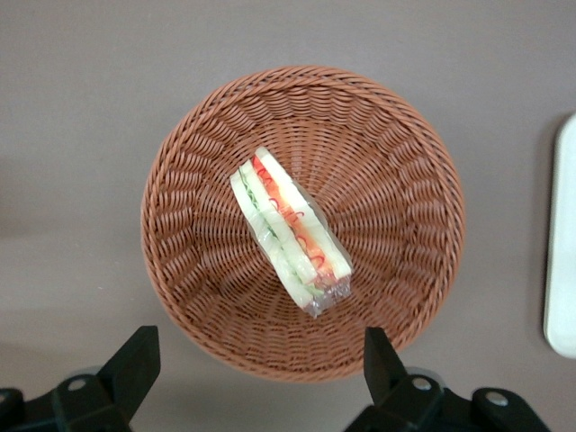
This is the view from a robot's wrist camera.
Is the gripper's aim off from the sandwich at (290, 229) by more than 4.1 cm? no
Could you work out how the basket at (396, 260) must move to reach the sandwich at (290, 229), in terms of the camera's left/right, up/down and forward/back? (Unit: centimetres) left: 11.0, up: 3.4 and back: 9.4
